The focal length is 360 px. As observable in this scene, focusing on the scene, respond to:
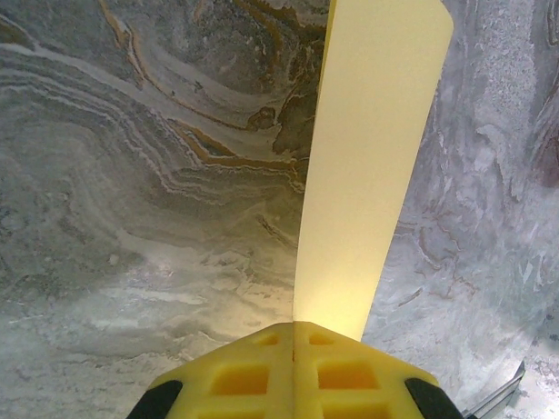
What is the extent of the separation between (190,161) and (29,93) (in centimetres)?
3.8

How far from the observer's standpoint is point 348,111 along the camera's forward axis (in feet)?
0.39

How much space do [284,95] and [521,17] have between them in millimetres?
148

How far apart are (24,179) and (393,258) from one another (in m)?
0.16

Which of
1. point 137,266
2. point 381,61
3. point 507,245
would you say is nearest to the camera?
point 137,266

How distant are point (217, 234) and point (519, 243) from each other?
0.31 meters

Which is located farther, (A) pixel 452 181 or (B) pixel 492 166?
(B) pixel 492 166

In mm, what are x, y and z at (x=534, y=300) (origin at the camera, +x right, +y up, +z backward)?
(320, -114, -439)

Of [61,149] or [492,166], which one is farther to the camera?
[492,166]

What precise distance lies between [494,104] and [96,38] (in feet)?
0.64

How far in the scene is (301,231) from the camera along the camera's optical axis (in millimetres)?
122

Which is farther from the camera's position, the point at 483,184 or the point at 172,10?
the point at 483,184

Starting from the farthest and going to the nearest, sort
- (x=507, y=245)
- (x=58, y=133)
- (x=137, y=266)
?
(x=507, y=245), (x=137, y=266), (x=58, y=133)

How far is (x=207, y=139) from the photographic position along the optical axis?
98 millimetres

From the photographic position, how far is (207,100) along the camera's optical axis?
0.09m

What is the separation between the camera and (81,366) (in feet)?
0.33

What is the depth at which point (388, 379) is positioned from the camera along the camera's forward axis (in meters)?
0.06

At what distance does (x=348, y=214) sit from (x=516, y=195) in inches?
7.78

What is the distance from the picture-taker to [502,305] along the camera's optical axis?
1.165ft

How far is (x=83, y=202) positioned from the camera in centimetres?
8.5

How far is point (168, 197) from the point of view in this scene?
0.320 feet

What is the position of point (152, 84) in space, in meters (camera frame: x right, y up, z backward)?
(-0.030, 0.029, -0.084)

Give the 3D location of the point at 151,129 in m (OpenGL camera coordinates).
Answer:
(-0.032, 0.020, -0.088)
